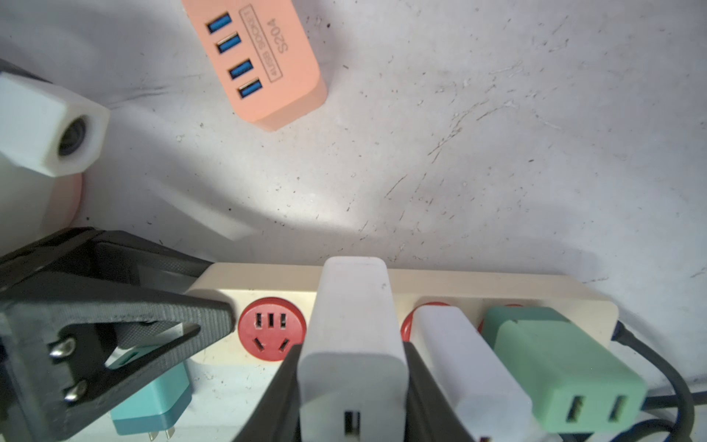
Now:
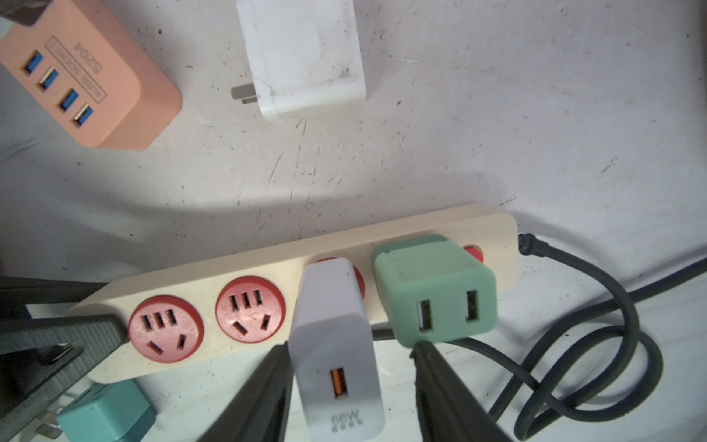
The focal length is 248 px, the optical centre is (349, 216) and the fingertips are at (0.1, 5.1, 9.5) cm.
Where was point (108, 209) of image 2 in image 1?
[215, 178]
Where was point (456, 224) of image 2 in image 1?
[566, 301]
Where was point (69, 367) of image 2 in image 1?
[180, 347]
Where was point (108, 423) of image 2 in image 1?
[157, 397]
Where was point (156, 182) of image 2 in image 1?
[273, 166]
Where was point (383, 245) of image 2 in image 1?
[498, 306]
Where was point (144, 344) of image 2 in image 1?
[249, 338]
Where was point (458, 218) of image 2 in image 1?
[568, 295]
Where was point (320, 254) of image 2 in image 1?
[433, 297]
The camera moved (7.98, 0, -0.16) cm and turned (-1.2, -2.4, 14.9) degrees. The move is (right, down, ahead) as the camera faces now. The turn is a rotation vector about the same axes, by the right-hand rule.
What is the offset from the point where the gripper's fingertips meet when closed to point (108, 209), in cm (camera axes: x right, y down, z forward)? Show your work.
In image 1: (215, 178)
Lens distortion: small
With the camera's turn undone = (215, 178) rotated by (1.2, 2.4, -14.9) degrees = (222, 207)
Shift in x = 222 - 108 = 114 px
Pixels from centre = 222 - 349 = -127 px
Depth = (focal length × move right - pixels from centre × move ahead) / shift = (248 × 7.98 - (-127) × (-0.16)) / 114 = (1979.04 - 20.32) / 114 = 1958.72 / 114 = 17.2 cm
Right of the camera = (x - centre x) × depth / focal length = (108 - 349) × 17.2 / 248 = -16.7 cm
Down from the camera = (y - centre y) × depth / focal length = (209 - 216) × 17.2 / 248 = -0.5 cm
From the fingertips = (right, down, depth) - fingertips = (-16.7, -0.5, 17.2) - (0.1, 5.1, 9.5) = (-16.8, -5.6, 7.7) cm
Is that point where the fingertips would close? no
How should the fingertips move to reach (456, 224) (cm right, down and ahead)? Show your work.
In image 1: (566, 301)
Lens distortion: small
With the camera's turn undone = (566, 301) rotated by (1.2, 2.4, -14.9) degrees = (599, 237)
Shift in x = 599 - 456 = 143 px
Pixels from centre = 599 - 349 = 250 px
Depth = (focal length × move right - pixels from centre × move ahead) / shift = (248 × 7.98 - 250 × (-0.16)) / 143 = (1979.04 - (-40)) / 143 = 2019.04 / 143 = 14.1 cm
Right of the camera = (x - centre x) × depth / focal length = (456 - 349) × 14.1 / 248 = 6.1 cm
Down from the camera = (y - centre y) × depth / focal length = (224 - 216) × 14.1 / 248 = 0.5 cm
From the fingertips = (right, down, depth) - fingertips = (6.1, 0.5, 14.1) - (0.1, 5.1, 9.5) = (6.0, -4.6, 4.6) cm
Is that point where the fingertips would close? no
